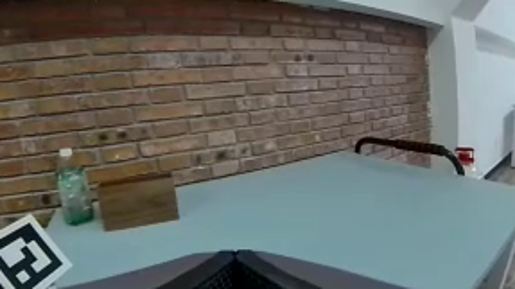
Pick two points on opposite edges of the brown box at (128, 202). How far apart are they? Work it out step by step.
Actual span ≈ 18.6 cm
Edges: (99, 208), (175, 195)
Apparent span = √((175 − 99)² + (208 − 195)²) = 77 px
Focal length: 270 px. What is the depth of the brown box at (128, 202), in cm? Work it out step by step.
Distance from the camera = focal length × actual span ÷ apparent span = 270 × 18.6 ÷ 77 = 65.2 cm
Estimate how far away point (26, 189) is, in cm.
70.1
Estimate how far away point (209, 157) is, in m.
0.942
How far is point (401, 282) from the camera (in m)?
0.345
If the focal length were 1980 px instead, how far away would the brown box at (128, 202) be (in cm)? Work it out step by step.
Distance from the camera = focal length × actual span ÷ apparent span = 1980 × 18.6 ÷ 77 = 478.3 cm
